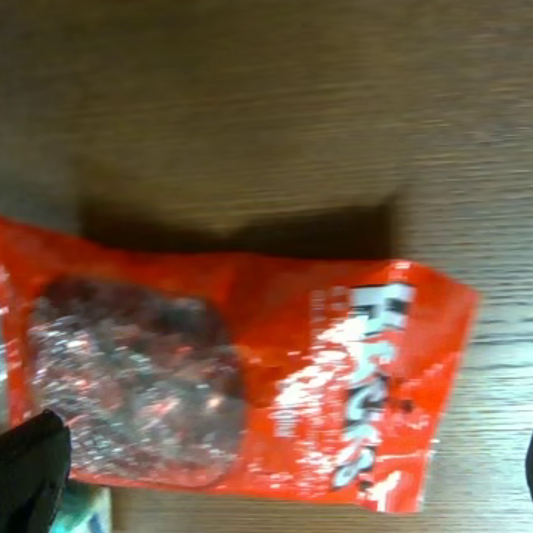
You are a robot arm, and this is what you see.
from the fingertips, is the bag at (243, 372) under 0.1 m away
Yep
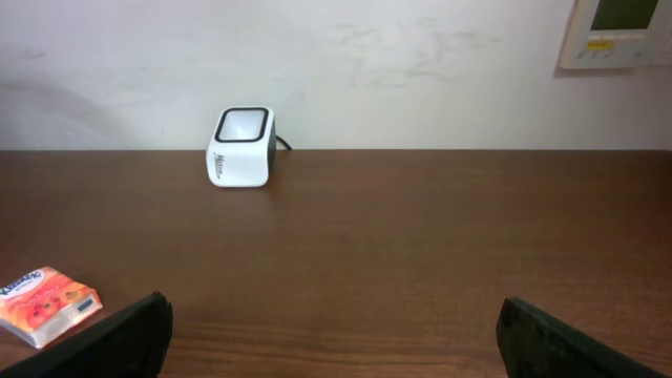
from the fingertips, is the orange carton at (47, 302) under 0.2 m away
Nope
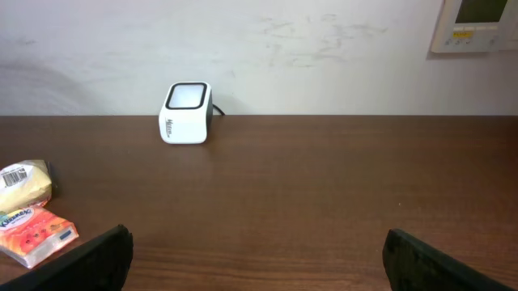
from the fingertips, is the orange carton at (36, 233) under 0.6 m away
Yep
